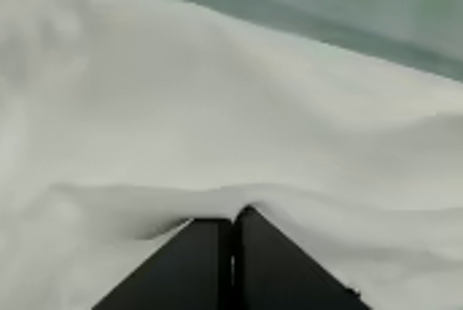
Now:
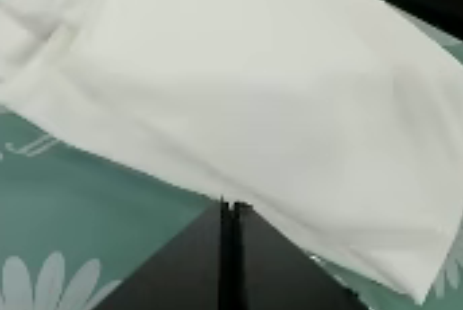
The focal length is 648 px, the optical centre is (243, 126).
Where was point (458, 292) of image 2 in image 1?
out of view
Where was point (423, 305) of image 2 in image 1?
out of view
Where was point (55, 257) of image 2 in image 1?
out of view
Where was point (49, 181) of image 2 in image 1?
out of view
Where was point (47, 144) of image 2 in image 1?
out of view
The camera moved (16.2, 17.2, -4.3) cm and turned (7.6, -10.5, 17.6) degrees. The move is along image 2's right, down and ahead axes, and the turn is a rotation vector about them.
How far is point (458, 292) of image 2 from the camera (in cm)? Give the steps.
Match in image 1: out of view, so can't triangulate
Estimated depth ≈ 50.8 cm
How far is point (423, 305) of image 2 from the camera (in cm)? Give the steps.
Match in image 1: out of view, so can't triangulate
Estimated depth ≈ 48.7 cm
